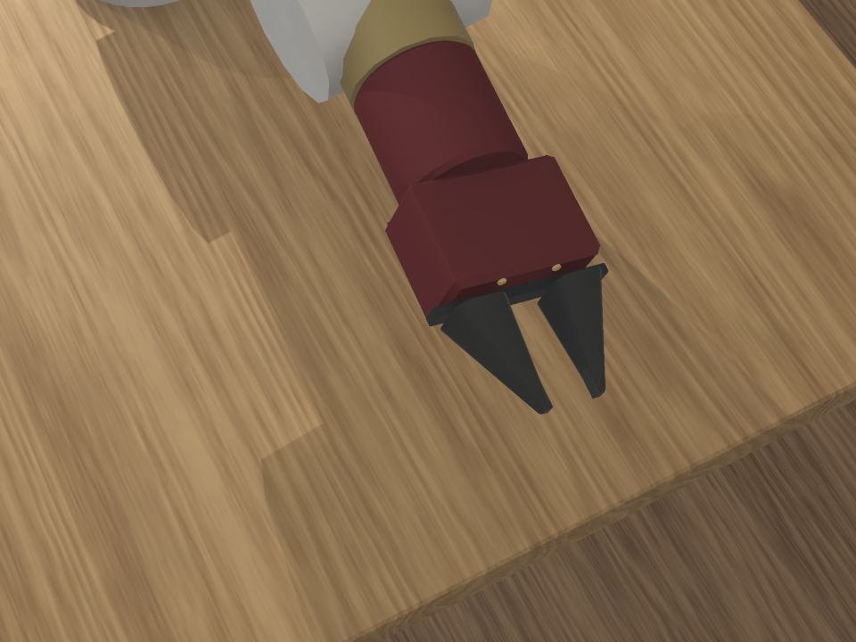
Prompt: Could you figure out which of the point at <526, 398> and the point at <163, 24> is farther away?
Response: The point at <163, 24> sits farther back.

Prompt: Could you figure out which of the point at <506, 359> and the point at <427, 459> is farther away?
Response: The point at <427, 459> sits farther back.

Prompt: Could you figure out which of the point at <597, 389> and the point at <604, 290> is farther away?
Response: The point at <604, 290> sits farther back.

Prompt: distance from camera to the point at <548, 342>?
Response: I'd estimate 915 millimetres.

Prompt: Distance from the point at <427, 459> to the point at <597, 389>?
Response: Estimated: 152 millimetres.

